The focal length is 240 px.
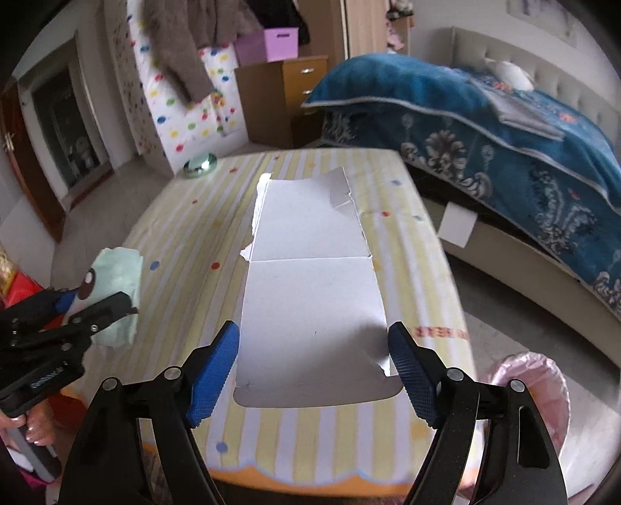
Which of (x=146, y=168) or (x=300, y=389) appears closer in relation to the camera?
(x=300, y=389)

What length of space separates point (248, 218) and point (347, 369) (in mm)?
230

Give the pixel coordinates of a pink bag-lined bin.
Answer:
(543, 388)

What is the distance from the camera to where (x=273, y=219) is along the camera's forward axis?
0.171 meters

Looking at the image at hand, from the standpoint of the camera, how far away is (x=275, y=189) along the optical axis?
0.644ft

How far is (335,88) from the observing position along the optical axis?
40.0cm

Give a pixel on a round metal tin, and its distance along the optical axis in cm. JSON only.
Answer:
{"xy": [200, 165], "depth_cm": 37.3}

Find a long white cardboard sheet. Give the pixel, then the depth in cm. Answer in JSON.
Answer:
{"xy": [310, 241], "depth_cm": 15.8}

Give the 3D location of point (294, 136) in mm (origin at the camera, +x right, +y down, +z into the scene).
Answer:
(-112, -758, 1286)

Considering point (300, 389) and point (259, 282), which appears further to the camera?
point (259, 282)

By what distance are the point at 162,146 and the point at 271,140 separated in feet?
2.265

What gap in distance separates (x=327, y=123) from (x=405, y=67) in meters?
0.270

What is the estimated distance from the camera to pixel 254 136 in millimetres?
1453

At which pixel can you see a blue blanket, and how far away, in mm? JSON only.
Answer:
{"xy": [484, 116], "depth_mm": 274}

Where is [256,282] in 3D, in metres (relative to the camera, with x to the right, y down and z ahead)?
(-0.032, 0.010, 0.134)

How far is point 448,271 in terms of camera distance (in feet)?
0.764

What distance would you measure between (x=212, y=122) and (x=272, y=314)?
1.542 m

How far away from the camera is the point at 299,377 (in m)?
0.100

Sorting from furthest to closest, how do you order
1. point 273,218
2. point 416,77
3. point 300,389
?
point 416,77 → point 273,218 → point 300,389

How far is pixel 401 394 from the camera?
145 millimetres

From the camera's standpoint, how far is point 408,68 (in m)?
0.322
